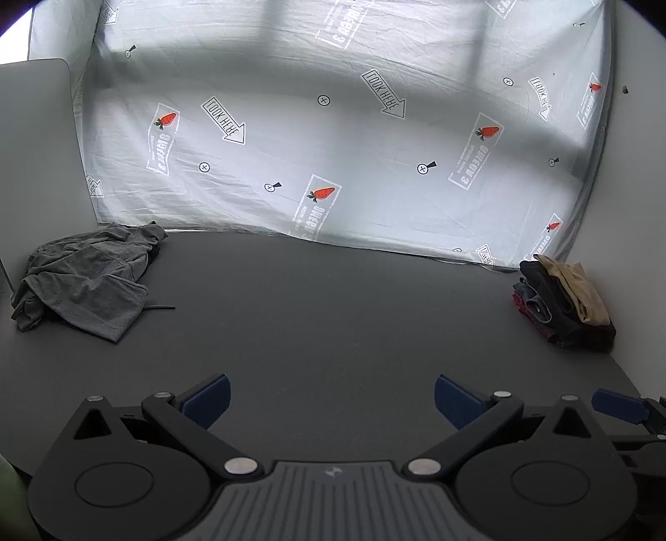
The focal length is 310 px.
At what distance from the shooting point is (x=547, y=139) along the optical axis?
0.71m

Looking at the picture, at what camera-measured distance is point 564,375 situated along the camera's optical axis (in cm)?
60.3

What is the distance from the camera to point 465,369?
575mm

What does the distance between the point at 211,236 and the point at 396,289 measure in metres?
0.54

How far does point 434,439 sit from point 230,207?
770mm

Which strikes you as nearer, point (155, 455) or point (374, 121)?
point (155, 455)

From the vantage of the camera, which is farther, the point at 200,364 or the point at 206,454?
the point at 200,364

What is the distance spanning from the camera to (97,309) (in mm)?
485

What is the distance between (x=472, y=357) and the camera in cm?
60.8

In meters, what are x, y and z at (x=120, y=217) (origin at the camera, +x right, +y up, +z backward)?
(-0.646, 0.263, -0.769)

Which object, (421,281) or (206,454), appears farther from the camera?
(421,281)

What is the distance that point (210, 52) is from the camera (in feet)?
1.81

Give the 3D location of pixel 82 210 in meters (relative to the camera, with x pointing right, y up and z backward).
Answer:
(-0.729, 0.271, -0.663)

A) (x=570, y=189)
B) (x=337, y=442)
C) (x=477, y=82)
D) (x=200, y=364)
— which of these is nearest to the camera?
(x=337, y=442)

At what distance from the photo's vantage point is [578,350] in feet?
2.31

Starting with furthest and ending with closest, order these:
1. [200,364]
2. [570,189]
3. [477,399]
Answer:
[570,189] > [200,364] > [477,399]

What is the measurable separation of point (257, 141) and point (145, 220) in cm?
41.9

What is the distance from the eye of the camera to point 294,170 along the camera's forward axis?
75.5 cm

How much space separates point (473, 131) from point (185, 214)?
85.4 cm

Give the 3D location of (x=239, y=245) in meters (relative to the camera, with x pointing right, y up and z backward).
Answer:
(-0.253, 0.157, -0.819)

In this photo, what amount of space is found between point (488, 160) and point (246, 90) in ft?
2.23

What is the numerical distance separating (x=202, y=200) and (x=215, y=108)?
273 mm

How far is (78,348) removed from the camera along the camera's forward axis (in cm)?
42.2
